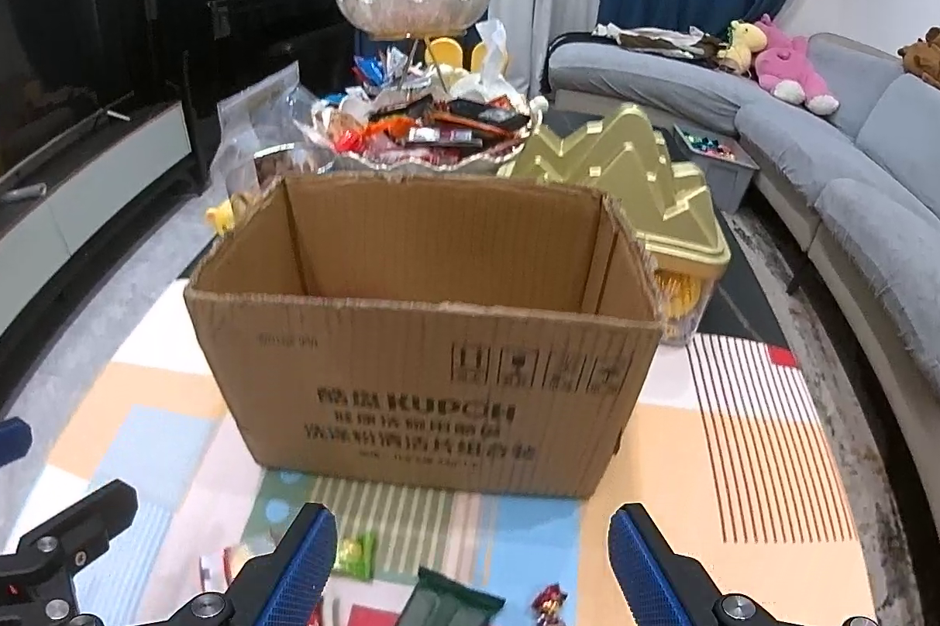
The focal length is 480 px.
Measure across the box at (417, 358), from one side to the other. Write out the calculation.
True size ≈ 20.5 cm
Edges: (407, 485), (433, 176)
Size in the image = √((433 − 407)² + (485 − 176)²) = 310 px
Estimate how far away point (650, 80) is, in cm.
144.9
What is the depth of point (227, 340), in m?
0.218
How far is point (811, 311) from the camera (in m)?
1.134
